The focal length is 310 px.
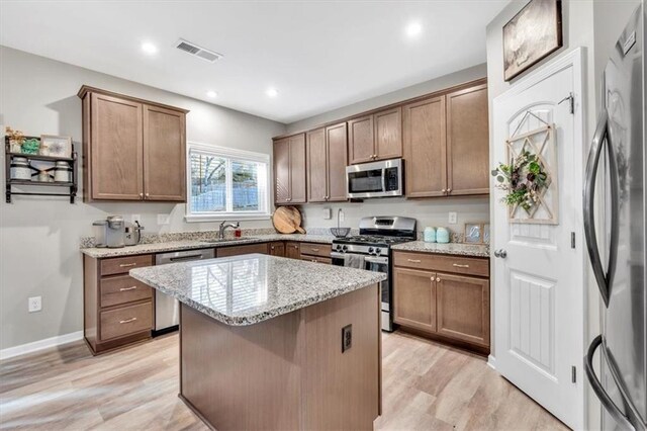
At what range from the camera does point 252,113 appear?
466cm

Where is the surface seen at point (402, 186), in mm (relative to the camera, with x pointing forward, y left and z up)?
(3432, -887, 322)

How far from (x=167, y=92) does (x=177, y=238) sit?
179cm

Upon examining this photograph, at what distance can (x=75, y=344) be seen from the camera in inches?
118

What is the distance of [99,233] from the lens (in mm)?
3107

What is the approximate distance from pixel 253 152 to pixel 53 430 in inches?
146

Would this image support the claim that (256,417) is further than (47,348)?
No

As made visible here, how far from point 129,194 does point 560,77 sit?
12.1 ft

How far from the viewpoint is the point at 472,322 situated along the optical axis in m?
2.63

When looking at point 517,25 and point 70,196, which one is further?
point 70,196

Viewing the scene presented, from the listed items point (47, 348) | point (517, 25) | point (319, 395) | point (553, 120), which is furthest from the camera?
point (47, 348)

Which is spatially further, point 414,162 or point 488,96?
point 414,162

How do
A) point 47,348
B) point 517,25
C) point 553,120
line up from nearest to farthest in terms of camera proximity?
point 553,120
point 517,25
point 47,348

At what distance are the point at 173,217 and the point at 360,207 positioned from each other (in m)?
2.41

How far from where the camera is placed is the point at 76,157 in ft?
9.98

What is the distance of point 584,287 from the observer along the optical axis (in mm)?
1643

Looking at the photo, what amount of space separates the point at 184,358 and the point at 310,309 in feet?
4.01

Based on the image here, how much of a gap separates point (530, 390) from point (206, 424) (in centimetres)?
206

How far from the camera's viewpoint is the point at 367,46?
280 cm

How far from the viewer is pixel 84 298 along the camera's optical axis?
10.2ft

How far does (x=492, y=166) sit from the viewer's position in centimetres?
240

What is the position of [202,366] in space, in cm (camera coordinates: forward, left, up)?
(179, 71, -88)

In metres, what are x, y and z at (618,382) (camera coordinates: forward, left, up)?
(0.83, -0.80, -0.45)
